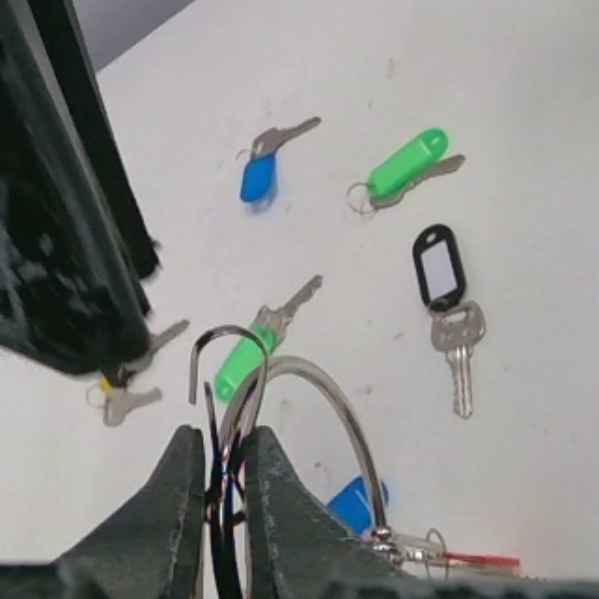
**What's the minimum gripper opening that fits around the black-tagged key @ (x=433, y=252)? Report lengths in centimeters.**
2.2 centimeters

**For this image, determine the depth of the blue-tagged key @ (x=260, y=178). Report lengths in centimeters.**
45.4 centimeters

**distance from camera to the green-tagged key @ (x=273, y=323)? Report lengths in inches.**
16.0 inches

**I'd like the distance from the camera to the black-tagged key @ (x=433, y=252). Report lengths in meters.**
0.351 meters

